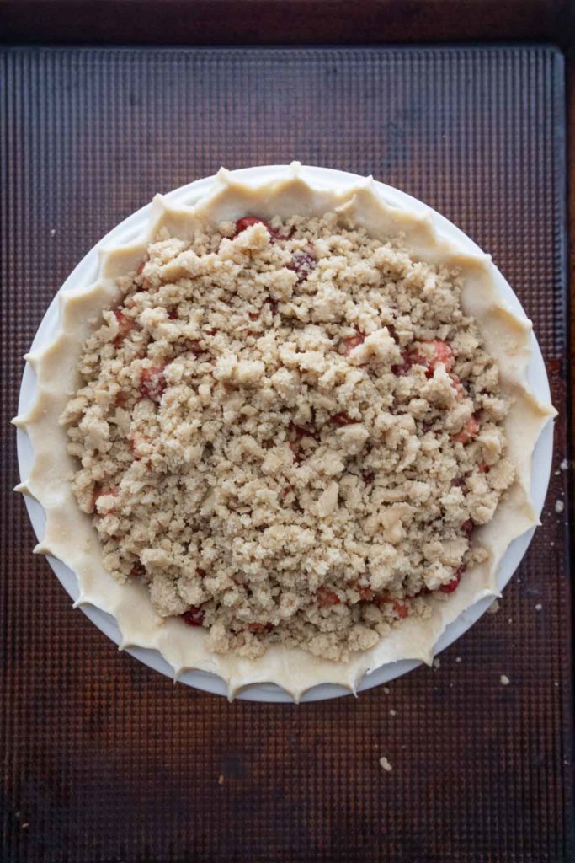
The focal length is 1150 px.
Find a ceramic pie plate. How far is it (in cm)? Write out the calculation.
Pixel: (79, 530)
Endpoints: (75, 603), (489, 258)
Size in the image = √((489 - 75)² + (603 - 258)²) = 539 px
Actual size ≈ 26.1 cm
Depth = focal length · actual size / size in the image = 1150 · 26.1 / 539 = 55.7 cm
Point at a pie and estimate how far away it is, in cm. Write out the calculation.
Pixel: (285, 432)
Endpoints: (82, 601), (488, 259)
Size in the image = √((488 - 82)² + (601 - 259)²) = 531 px
Actual size ≈ 25.1 cm
Depth = focal length · actual size / size in the image = 1150 · 25.1 / 531 = 54.4 cm
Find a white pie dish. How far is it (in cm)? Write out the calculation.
Pixel: (332, 183)
Endpoints: (147, 209), (436, 649)
Size in the image = √((436 - 147)² + (649 - 209)²) = 526 px
Actual size ≈ 26.0 cm
Depth = focal length · actual size / size in the image = 1150 · 26.0 / 526 = 56.8 cm
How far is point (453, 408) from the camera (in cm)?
54.1
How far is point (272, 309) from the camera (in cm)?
54.5
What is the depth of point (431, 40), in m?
0.66
